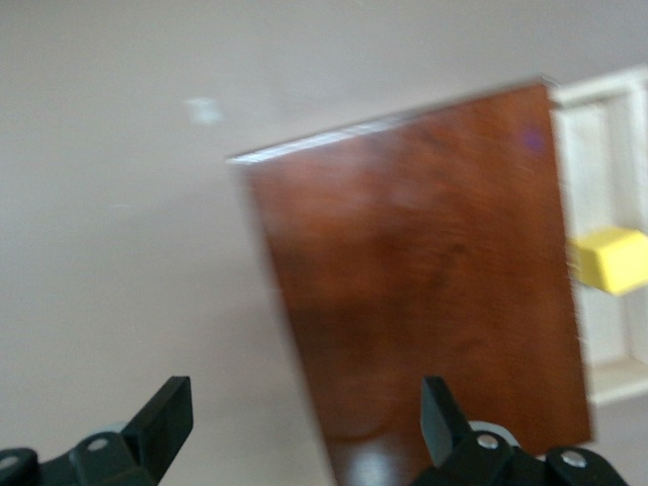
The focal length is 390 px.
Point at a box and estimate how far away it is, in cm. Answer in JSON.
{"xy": [425, 263], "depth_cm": 32.9}
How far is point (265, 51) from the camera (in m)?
0.478
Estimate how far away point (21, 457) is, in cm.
10.0
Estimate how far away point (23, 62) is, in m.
0.467
